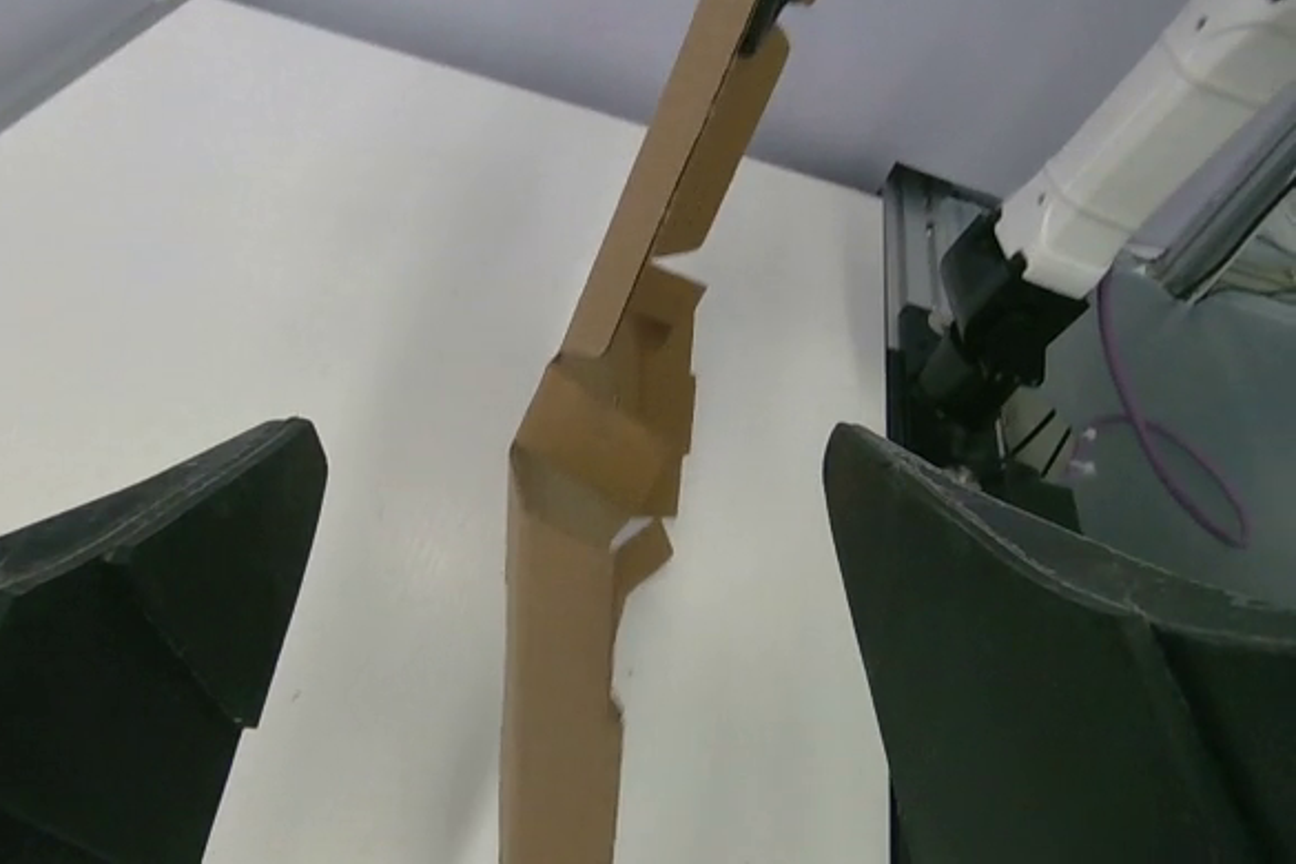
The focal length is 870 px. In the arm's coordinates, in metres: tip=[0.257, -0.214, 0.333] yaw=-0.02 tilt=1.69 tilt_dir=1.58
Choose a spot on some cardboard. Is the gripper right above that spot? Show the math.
Cardboard: at (599, 453)
Where the gripper would land: (506, 675)
Error right in the image ≈ 0.016 m
Error up in the image ≈ 0.048 m
Image right, in the arm's axes = (cos(yaw), sin(yaw)) = (cos(-0.02), sin(-0.02)) = (1.000, -0.020)
Image up, in the arm's axes = (-sin(yaw), cos(yaw)) = (0.020, 1.000)
Move = error right * image right + error up * image up = 0.016 * (1.000, -0.020) + 0.048 * (0.020, 1.000) = (0.017, 0.048) m
Target = tip + move = (0.257, -0.214) + (0.017, 0.048) = (0.274, -0.166) m
Distance to move = sqrt(0.017^2 + 0.048^2) = 0.051 m
Lined up (within 0.02 m)? 0.051 >= 0.02, so no
